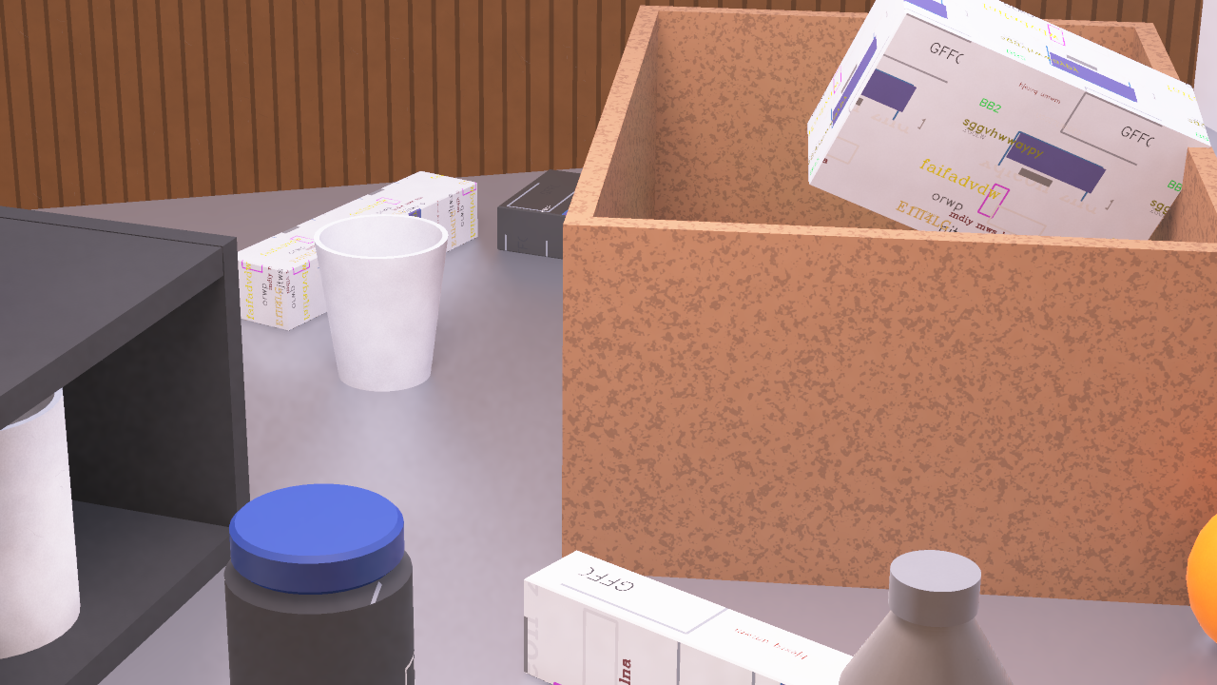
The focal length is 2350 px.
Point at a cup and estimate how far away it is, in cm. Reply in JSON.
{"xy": [382, 297], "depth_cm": 125.6}
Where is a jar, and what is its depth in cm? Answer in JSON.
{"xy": [319, 590], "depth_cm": 80.5}
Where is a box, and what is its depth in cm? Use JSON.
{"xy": [1000, 126], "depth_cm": 114.4}
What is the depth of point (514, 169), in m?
3.682
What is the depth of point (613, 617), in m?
0.959
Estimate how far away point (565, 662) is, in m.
0.986
